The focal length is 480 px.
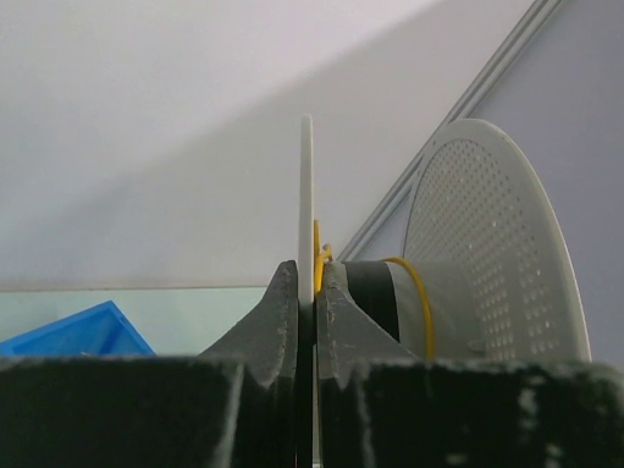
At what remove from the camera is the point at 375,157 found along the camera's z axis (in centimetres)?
92.2

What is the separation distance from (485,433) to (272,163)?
0.786 metres

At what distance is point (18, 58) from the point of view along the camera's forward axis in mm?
504

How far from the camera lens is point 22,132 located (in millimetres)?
564

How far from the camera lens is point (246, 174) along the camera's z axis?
78.9cm

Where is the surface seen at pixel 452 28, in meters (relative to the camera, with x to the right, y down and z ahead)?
(0.234, -0.341, 0.778)

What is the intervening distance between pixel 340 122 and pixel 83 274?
492 mm

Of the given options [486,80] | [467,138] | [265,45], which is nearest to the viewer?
[467,138]

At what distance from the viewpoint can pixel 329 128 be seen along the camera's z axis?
31.81 inches

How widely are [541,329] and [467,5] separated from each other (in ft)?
2.518

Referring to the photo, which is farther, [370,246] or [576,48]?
[370,246]

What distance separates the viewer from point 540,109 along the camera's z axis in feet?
2.737

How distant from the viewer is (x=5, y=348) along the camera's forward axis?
0.546 metres

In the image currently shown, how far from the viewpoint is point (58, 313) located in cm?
74.2

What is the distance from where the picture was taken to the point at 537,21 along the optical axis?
0.839m

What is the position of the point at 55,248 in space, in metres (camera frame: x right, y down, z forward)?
(-0.383, 0.022, 0.712)

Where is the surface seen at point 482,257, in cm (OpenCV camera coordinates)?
(5.8, 0.8, 16.2)

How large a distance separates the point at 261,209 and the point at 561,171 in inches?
20.61

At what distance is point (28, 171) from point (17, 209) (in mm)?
65

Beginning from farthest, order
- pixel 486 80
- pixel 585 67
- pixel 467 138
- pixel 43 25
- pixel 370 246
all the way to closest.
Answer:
pixel 370 246 > pixel 486 80 > pixel 585 67 > pixel 43 25 > pixel 467 138

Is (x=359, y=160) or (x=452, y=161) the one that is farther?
(x=359, y=160)

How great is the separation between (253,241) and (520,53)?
616 millimetres

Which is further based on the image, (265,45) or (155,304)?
(155,304)
